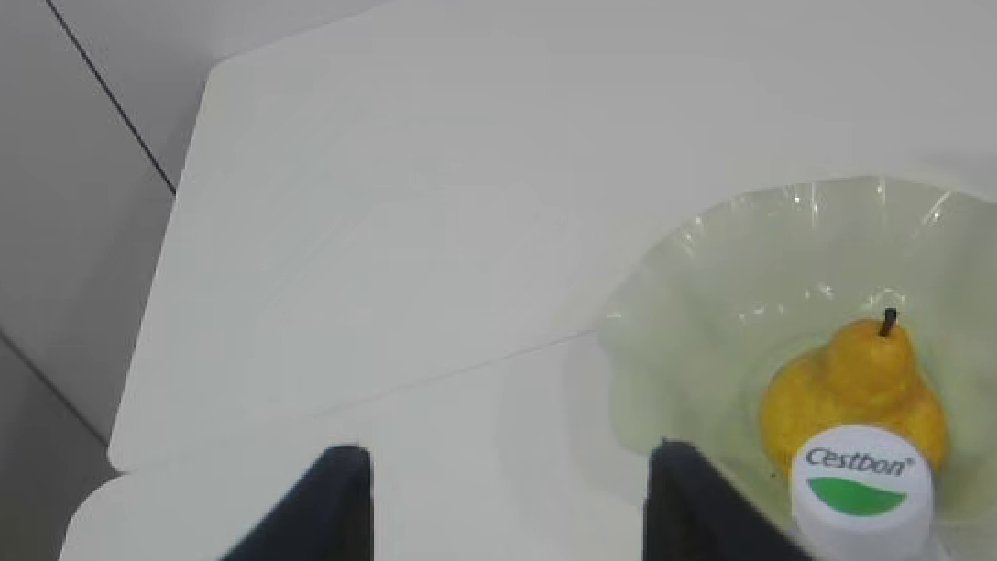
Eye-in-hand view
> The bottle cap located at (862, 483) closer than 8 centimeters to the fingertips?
no
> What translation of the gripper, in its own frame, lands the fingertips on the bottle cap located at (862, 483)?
8.5 centimeters right, then 5.1 centimeters down, then 8.2 centimeters forward
